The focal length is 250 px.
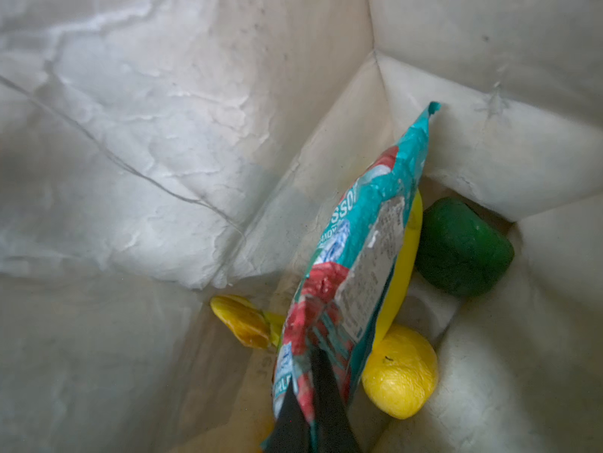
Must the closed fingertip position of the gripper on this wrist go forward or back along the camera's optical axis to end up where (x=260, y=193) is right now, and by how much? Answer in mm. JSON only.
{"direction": "forward", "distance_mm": 44}

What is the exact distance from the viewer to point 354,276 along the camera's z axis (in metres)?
0.091

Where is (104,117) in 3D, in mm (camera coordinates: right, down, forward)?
(-64, -33, 85)

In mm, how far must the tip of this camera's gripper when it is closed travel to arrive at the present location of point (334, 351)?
17

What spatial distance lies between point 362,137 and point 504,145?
0.083 metres

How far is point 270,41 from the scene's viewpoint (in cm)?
8.8

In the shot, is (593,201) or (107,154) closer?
(107,154)

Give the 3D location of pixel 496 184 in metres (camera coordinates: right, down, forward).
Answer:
(0.128, -0.026, 0.160)

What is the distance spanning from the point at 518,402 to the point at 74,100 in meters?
0.242

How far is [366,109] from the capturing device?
16.4 centimetres

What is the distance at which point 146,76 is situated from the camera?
8.1 cm

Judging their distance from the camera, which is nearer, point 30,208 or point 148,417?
point 30,208

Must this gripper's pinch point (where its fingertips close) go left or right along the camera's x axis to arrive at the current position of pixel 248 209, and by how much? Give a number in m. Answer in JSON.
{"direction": "left", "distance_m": 0.032}

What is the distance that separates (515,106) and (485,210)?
0.331 feet

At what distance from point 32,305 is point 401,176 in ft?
0.484

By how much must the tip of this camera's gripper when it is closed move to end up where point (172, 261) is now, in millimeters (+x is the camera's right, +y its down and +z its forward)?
(-68, -32, 36)

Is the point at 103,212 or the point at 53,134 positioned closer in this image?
the point at 53,134

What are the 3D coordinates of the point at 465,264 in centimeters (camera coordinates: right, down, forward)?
(11.1, 2.4, 16.7)

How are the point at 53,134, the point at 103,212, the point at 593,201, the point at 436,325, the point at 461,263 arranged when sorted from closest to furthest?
the point at 53,134 → the point at 103,212 → the point at 593,201 → the point at 461,263 → the point at 436,325

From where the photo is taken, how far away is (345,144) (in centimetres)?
17.0

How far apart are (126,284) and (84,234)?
30mm

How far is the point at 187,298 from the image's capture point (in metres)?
0.147

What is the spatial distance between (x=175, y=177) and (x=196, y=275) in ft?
0.198

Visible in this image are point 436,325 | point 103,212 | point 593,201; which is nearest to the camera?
point 103,212

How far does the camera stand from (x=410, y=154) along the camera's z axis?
0.114 meters

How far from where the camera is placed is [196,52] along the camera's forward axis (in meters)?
0.080

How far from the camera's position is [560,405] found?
0.124 metres
